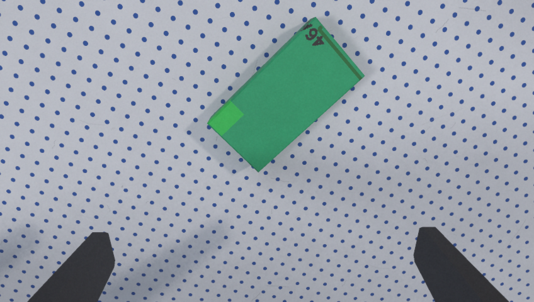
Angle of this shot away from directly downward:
18 deg
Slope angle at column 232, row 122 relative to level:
0 deg
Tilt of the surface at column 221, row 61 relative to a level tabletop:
0 deg
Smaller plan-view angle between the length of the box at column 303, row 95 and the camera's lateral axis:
44 deg
